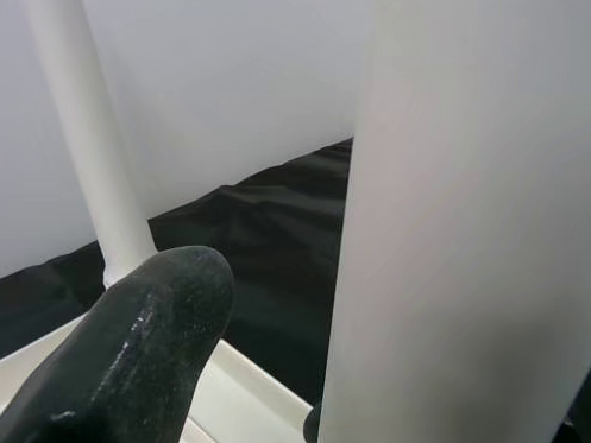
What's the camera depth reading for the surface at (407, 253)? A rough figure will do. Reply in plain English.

3 inches from the camera.

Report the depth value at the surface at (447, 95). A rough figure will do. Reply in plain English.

2 inches or so.

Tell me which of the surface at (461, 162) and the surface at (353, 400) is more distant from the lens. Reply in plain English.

The surface at (353, 400) is the farther one.

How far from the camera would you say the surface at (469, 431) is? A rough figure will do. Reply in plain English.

The depth is 3 inches.

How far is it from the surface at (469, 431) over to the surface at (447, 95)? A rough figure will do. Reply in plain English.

Roughly 2 inches.

